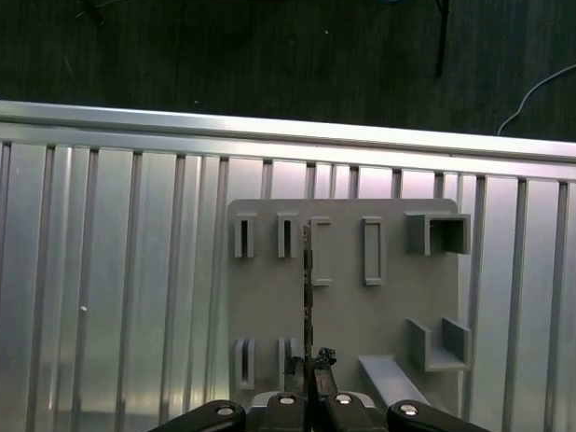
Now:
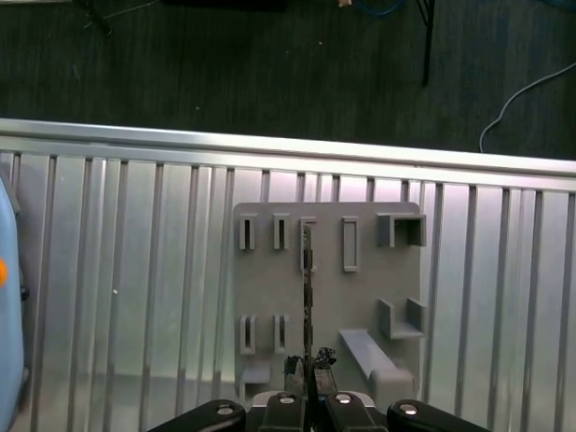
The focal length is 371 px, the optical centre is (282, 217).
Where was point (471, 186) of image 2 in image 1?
[520, 179]
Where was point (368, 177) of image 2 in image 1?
[394, 168]
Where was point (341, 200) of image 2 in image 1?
[361, 196]
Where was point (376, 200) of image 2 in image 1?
[403, 196]
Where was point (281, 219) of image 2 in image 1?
[287, 220]
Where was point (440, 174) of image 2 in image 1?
[482, 164]
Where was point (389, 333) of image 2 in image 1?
[423, 364]
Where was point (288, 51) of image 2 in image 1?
[292, 41]
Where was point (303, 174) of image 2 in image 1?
[313, 164]
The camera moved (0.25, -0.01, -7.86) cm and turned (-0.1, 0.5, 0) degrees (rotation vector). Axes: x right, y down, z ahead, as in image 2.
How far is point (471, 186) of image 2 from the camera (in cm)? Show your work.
Match in image 1: (520, 179)
Lens distortion: small
Corrected for the turn = (520, 179) rotated by (0.1, -0.5, 0) degrees = (515, 179)
Shift in x = 515 - 471 = 44 px
Pixels from centre = 515 - 282 = 233 px
Depth = (focal length * move right - pixels from centre * move ahead) / shift = (371 * 0.25 - 233 * (-7.86)) / 44 = (92.75 - (-1831.38)) / 44 = 1924.13 / 44 = 43.7 cm
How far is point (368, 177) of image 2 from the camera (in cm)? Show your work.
Match in image 1: (394, 168)
Lens distortion: small
Corrected for the turn = (394, 168) rotated by (0.1, -0.5, 0) degrees = (391, 167)
Shift in x = 391 - 368 = 23 px
Pixels from centre = 391 - 282 = 109 px
Depth = (focal length * move right - pixels from centre * move ahead) / shift = (371 * 0.25 - 109 * (-7.86)) / 23 = (92.75 - (-856.74)) / 23 = 949.49 / 23 = 41.3 cm
